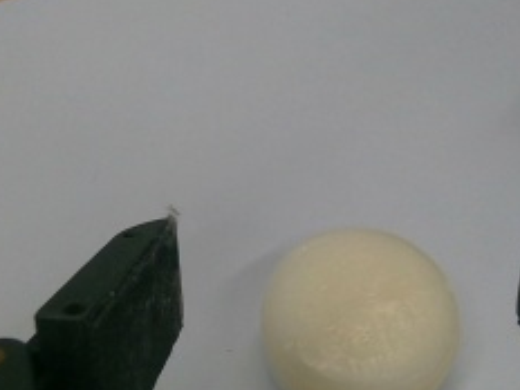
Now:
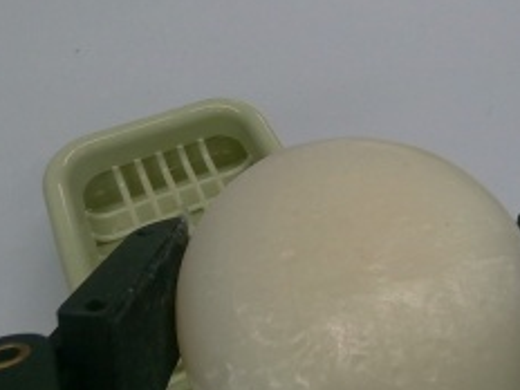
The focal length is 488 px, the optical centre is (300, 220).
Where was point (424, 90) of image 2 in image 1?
[26, 173]
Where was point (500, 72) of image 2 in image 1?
[118, 135]
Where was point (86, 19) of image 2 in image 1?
out of view
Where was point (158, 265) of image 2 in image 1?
on the gripper
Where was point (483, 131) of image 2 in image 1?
[82, 202]
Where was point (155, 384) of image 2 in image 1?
on the gripper
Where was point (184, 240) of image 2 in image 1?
on the gripper
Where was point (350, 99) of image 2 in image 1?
out of view
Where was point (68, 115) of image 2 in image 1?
out of view
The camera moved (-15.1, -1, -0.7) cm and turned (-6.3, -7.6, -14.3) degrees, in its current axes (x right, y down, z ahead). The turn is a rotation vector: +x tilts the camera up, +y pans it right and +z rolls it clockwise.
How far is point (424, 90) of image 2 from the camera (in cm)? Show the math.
Match in image 1: (26, 173)
Lens distortion: small
With the camera's turn undone = (26, 173) rotated by (6.3, 7.6, 14.3) degrees = (125, 67)
Parallax in x = 125 - 424 = -299 px
Pixels from centre = 125 - 300 = -175 px
Depth = (focal length × move right - pixels from centre × move ahead) / parallax = (488 × (-15.1) - (-175) × (-0.7)) / (-299) = (-7368.8 - 122.5) / (-299) = -7491.3 / (-299) = 25.1 cm
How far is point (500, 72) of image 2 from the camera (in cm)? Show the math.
Match in image 1: (118, 135)
Lens distortion: small
With the camera's turn undone = (118, 135) rotated by (6.3, 7.6, 14.3) degrees = (216, 48)
Parallax in x = 216 - 500 = -284 px
Pixels from centre = 216 - 300 = -84 px
Depth = (focal length × move right - pixels from centre × move ahead) / parallax = (488 × (-15.1) - (-84) × (-0.7)) / (-284) = (-7368.8 - 58.8) / (-284) = -7427.6 / (-284) = 26.2 cm
